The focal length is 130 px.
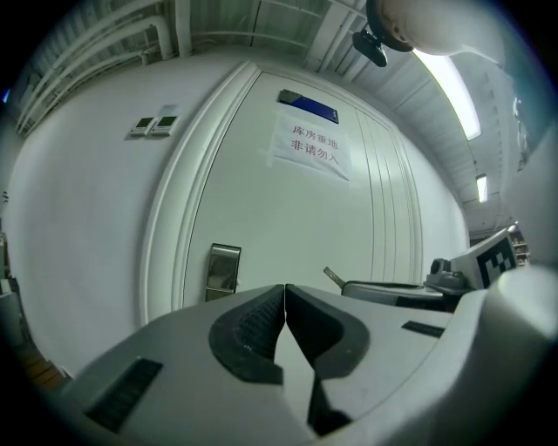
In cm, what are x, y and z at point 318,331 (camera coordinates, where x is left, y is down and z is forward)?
(-2.3, 6.7, 6.4)

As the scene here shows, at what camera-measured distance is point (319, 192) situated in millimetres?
392

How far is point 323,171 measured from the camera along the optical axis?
0.411 meters

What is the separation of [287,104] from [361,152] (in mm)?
379

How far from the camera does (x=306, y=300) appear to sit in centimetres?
8.1

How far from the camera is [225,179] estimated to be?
327 millimetres

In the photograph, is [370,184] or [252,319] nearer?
[252,319]

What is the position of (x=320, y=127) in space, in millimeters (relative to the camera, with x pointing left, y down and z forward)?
(-157, -378, 453)

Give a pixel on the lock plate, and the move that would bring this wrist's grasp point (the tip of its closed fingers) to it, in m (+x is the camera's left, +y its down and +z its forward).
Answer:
[224, 270], offset (0.138, 0.060, 0.169)

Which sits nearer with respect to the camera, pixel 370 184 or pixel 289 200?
pixel 289 200

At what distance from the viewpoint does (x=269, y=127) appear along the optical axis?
1.287 ft

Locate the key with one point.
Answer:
(331, 277)

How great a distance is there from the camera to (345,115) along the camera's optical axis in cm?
52.6

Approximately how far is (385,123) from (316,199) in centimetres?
90.2

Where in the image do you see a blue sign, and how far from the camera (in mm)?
[308,106], 461 mm

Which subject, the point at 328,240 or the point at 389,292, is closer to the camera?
the point at 389,292

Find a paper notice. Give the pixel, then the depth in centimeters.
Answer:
(309, 147), 41.5 centimeters

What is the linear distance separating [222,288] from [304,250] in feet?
0.740

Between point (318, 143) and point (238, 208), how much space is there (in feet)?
1.211

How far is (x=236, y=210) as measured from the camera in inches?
12.63

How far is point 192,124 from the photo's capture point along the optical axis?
0.299 meters
